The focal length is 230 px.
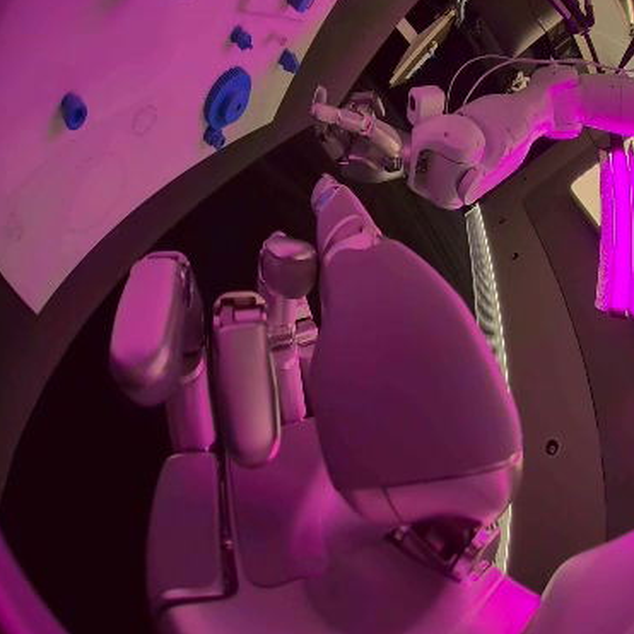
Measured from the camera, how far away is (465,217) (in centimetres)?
227.1

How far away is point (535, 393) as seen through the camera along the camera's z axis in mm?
1008

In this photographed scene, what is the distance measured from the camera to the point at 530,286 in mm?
1290

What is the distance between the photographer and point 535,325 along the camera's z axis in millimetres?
1157

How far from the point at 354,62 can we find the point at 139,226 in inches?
22.00

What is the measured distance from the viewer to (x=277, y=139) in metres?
0.449

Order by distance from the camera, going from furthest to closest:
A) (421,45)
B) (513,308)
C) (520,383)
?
(513,308), (520,383), (421,45)

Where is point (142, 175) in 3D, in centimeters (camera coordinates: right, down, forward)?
(-17.3, -10.2, 17.1)

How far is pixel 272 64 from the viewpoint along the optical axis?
21.3 centimetres

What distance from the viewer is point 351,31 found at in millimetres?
281

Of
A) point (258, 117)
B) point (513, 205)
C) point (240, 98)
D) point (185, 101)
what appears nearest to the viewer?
point (185, 101)

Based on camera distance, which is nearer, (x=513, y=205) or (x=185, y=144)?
(x=185, y=144)

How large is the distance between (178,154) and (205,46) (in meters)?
0.104

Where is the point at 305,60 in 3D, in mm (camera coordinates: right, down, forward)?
(-28, -316, 267)

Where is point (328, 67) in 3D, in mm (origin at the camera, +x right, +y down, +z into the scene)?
(13, -398, 350)

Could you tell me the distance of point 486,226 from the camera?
1.948 m

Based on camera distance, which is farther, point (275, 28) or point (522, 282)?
point (522, 282)

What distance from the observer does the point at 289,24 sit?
0.170m

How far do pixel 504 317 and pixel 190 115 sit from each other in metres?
2.007

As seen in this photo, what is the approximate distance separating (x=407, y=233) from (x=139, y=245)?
1.461 m

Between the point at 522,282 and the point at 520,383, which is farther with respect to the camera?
the point at 522,282

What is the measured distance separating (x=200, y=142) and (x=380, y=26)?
47.6cm

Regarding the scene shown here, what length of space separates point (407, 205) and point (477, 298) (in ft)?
3.149
